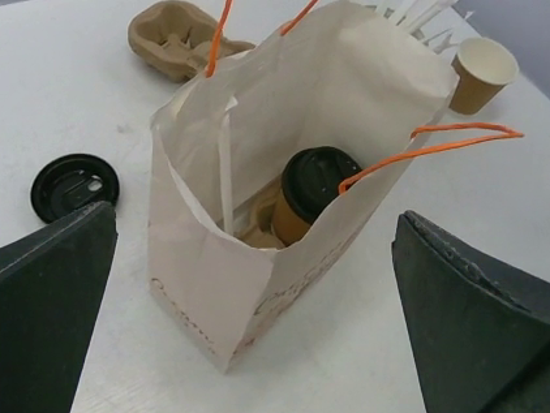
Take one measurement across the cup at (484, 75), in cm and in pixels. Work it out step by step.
Real size: about 9.3 cm
Edges: (483, 106), (487, 39)
Size in pixels = sqrt((487 - 483)^2 + (106 - 39)^2) = 67 px
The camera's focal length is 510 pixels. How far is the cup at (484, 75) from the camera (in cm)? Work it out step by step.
Depth = focal length * real size / size in pixels = 510 * 9.3 / 67 = 70.8 cm
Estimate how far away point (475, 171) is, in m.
0.69
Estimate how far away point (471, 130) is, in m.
0.73
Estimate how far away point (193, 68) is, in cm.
62.9
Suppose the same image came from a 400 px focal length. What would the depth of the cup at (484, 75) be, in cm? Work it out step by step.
Depth = focal length * real size / size in pixels = 400 * 9.3 / 67 = 55.5 cm
